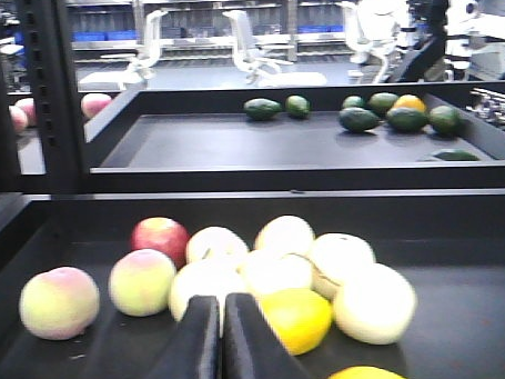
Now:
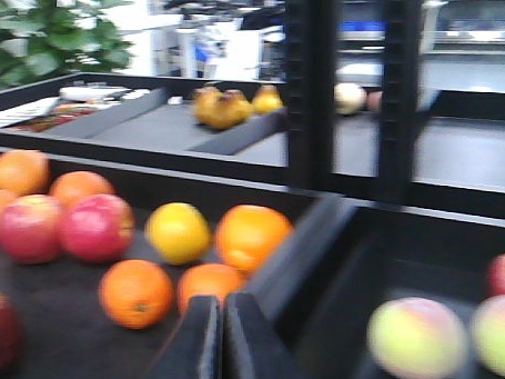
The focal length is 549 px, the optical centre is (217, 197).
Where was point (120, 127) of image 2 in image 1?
out of view
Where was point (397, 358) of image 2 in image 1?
[37, 321]
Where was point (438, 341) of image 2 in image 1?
[69, 298]
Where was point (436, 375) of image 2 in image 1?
[73, 327]
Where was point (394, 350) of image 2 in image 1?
[34, 315]
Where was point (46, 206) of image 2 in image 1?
out of view
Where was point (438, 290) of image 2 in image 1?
[103, 261]
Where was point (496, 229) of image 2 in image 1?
[143, 202]
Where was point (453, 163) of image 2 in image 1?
[145, 154]
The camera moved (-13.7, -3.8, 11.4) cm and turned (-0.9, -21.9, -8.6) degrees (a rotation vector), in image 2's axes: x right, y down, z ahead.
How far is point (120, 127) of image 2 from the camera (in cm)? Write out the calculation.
Same point in image 1: out of view, so can't triangulate
Depth ≈ 145.8 cm
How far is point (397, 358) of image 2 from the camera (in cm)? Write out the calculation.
Same point in image 1: (37, 321)
Lens distortion: small
Corrected for the turn = (37, 321) rotated by (0.9, 21.9, 8.6) degrees = (238, 294)
Parallax in x = 238 - 397 = -159 px
Pixels from centre = 238 - 217 = 21 px
Depth = (focal length * move right - pixels from centre * move ahead) / parallax = (549 * (-13.7) - 21 * 11.4) / (-159) = (-7521.3 - 239.4) / (-159) = -7760.7 / (-159) = 48.8 cm
